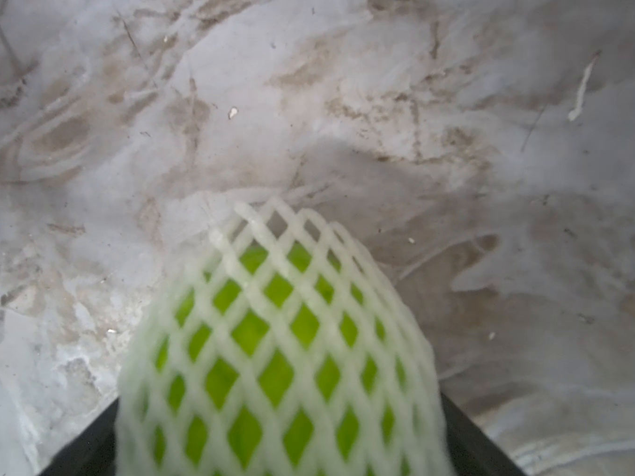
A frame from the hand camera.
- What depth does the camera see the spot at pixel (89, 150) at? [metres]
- 0.116 m.
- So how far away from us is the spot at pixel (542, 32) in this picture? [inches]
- 4.0 in.
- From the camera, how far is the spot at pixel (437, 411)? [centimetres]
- 8.5 cm.
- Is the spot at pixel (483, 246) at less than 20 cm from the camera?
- Yes.
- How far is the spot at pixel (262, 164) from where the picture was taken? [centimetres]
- 11.2 cm.
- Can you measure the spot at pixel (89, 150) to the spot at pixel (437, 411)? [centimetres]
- 14.5 cm.
